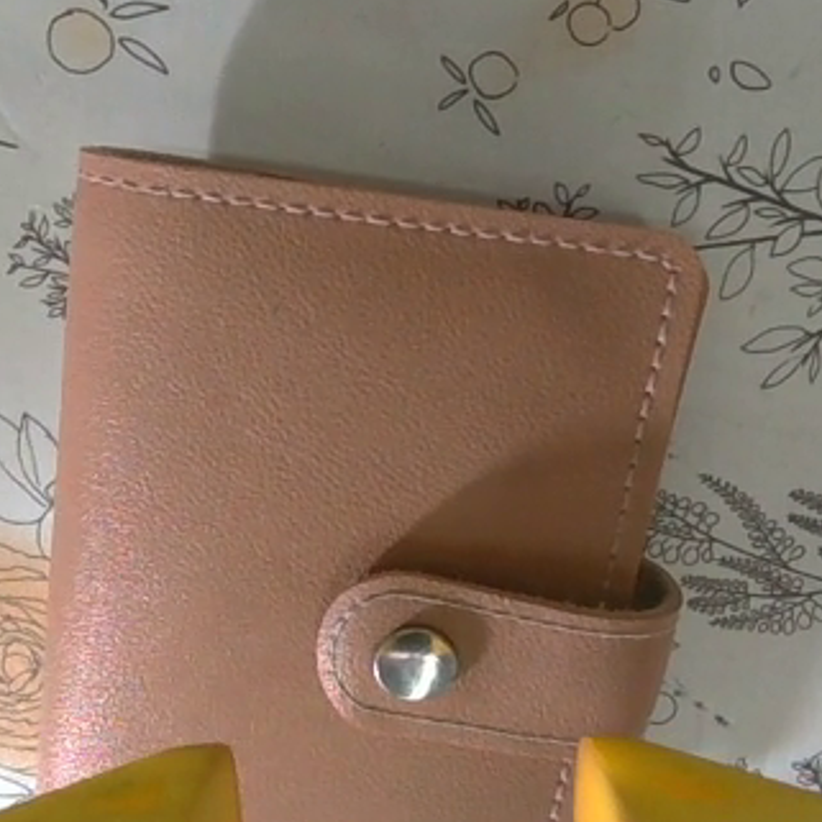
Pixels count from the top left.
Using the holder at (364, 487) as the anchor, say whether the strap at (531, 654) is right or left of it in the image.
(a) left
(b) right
(b) right
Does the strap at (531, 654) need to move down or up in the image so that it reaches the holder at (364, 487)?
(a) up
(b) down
(a) up
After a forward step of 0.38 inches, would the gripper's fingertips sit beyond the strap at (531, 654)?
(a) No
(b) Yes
(a) No
